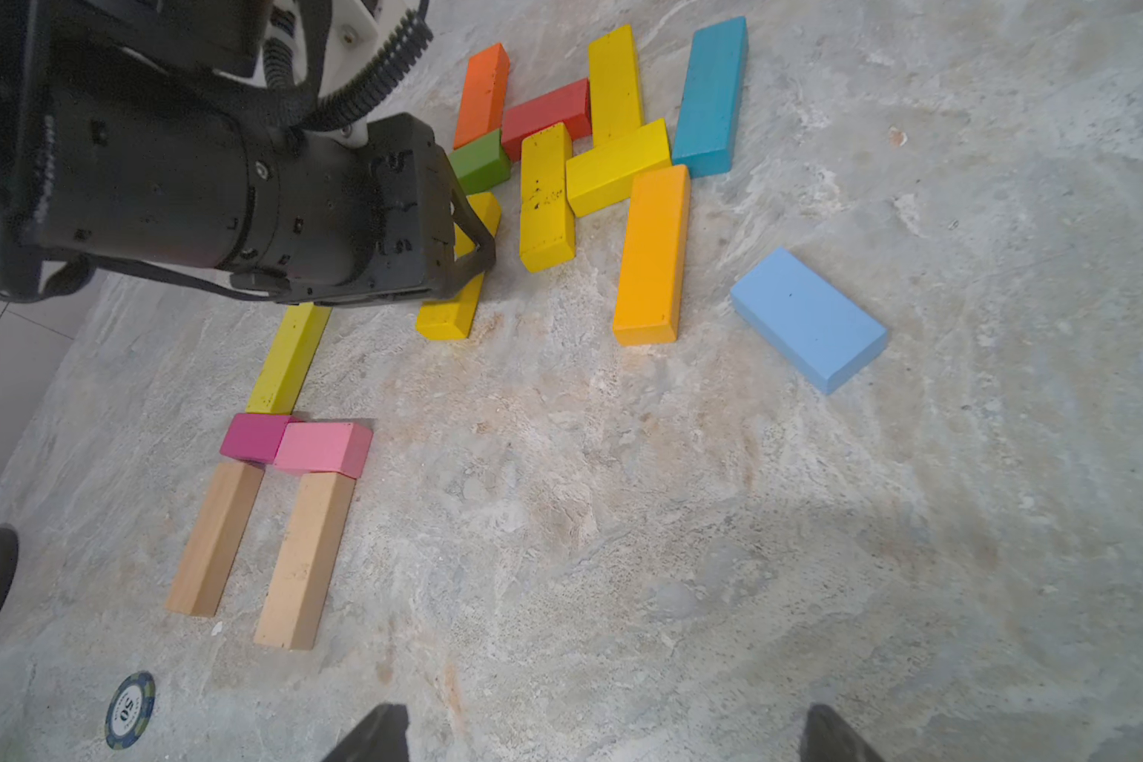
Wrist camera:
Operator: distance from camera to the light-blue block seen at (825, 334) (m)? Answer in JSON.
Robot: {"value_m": 0.200}
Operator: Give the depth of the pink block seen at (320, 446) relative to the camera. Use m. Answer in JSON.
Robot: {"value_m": 0.301}
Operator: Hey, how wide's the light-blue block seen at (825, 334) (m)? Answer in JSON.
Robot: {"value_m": 0.032}
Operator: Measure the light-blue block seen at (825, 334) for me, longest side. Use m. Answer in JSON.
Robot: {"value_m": 0.061}
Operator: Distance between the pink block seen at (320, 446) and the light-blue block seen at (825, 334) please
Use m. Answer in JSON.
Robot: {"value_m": 0.281}
